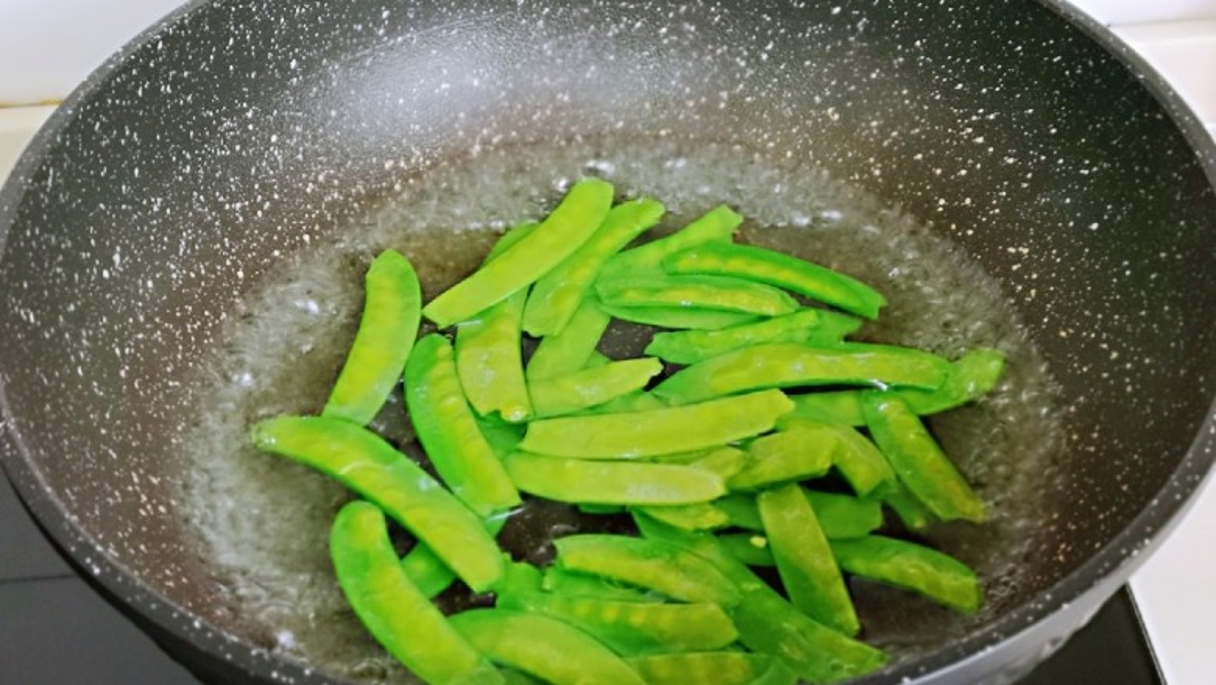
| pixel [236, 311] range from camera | 47.9 cm |
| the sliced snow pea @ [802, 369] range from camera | 44.8 cm |
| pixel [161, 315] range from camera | 46.1 cm |
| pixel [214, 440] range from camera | 45.3 cm |
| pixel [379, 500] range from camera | 42.5 cm |
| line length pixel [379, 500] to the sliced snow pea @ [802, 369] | 10.8 cm |
